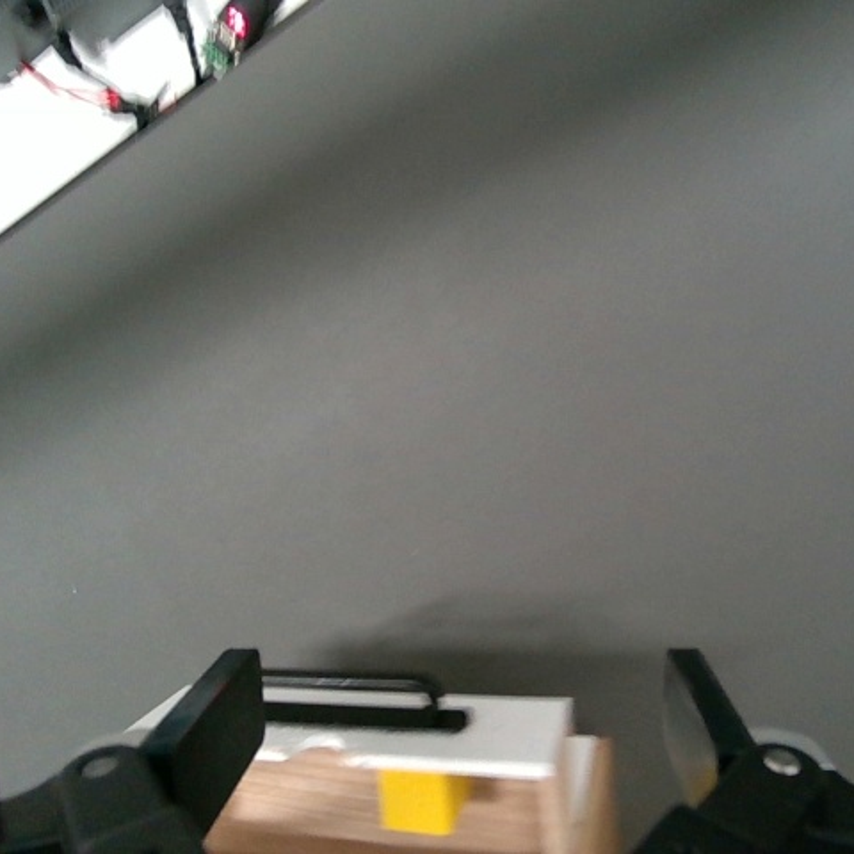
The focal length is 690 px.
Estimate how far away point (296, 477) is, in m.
0.625
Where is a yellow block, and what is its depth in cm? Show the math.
Position in the image: (422, 801)
Endpoints: (380, 798), (461, 807)
Size in pixels = sqrt((461 - 380)**2 + (807 - 798)**2) = 81 px
Real size ~ 5.7 cm
Depth = focal length * real size / size in pixels = 690 * 5.7 / 81 = 48.6 cm
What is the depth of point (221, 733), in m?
0.130
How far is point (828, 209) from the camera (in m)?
0.498
